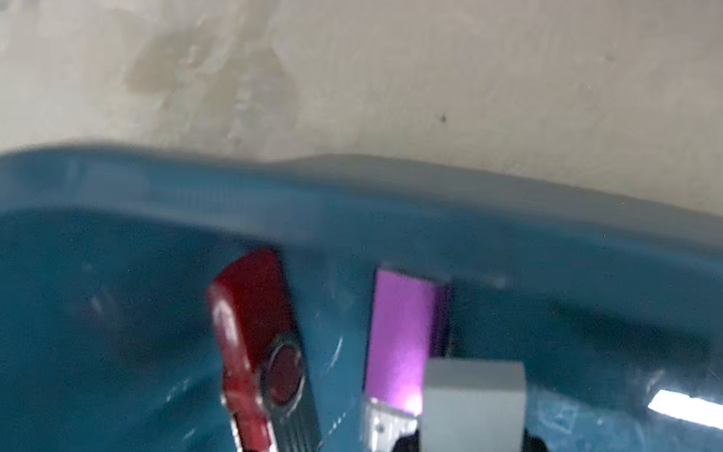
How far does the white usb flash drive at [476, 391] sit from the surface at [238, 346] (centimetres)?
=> about 6.2 cm
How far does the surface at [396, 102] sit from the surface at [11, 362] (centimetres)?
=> about 8.0 cm
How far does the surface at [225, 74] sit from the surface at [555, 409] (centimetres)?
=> about 10.8 cm
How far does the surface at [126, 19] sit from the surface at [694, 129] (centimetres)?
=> about 13.6 cm
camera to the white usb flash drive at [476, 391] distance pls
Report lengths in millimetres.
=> about 82 mm
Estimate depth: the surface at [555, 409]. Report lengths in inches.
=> about 4.3 in
